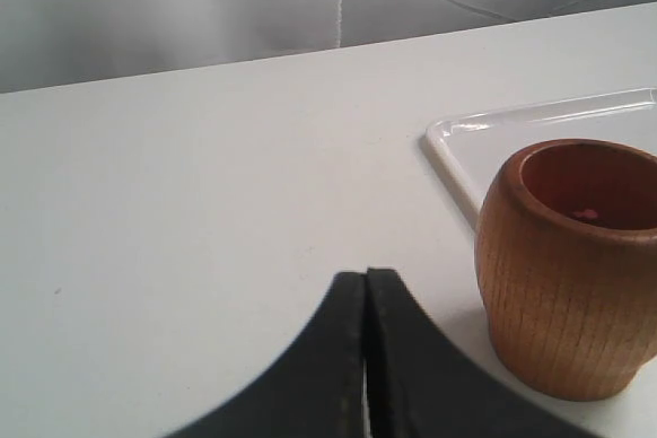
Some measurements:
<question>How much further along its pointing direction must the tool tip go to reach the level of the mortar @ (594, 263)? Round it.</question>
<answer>0.09 m in the pointing direction.</answer>
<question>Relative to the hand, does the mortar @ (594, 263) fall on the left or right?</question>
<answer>Confirmed: right.</answer>
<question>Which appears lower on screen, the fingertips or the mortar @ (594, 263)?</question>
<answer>In the camera image, the fingertips appear lower than the mortar @ (594, 263).</answer>
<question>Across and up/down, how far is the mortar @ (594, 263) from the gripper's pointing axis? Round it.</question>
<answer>The gripper should go 0.09 m to the right and 0.03 m down.</answer>
